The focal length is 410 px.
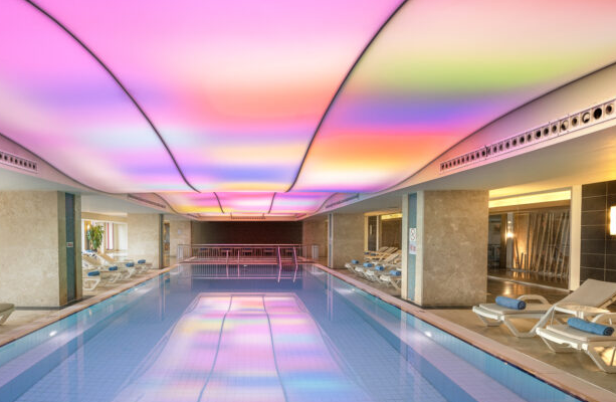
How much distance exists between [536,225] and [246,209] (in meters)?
11.8

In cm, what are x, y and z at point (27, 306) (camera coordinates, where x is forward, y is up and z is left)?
(762, -215, 578)

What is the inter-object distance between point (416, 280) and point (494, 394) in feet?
16.4

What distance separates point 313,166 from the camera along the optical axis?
7.92 m

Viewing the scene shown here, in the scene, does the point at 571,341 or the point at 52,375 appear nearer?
the point at 52,375

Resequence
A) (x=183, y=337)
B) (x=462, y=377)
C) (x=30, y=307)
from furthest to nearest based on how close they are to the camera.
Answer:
(x=30, y=307)
(x=183, y=337)
(x=462, y=377)

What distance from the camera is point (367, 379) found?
4495mm

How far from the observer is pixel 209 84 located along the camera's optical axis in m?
4.05

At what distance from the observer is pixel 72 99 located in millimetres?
4193

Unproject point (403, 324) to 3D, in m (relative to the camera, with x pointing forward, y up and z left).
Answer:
(7.37, -2.18, -1.60)

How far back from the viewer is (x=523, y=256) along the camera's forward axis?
17131 millimetres

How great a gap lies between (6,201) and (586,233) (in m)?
13.4

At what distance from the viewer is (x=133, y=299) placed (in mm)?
9087

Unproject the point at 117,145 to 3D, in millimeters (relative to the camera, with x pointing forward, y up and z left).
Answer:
(5834, 808, 2832)

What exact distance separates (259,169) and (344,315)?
3270 mm

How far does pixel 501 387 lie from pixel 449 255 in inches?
187

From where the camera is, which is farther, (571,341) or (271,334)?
(271,334)

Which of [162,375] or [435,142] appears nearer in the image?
[162,375]

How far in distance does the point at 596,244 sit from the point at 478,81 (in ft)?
28.6

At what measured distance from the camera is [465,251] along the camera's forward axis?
9.08m

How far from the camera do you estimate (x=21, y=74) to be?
3548 millimetres

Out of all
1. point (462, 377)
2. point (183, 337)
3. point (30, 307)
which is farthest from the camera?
point (30, 307)

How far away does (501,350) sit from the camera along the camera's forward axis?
18.4 ft
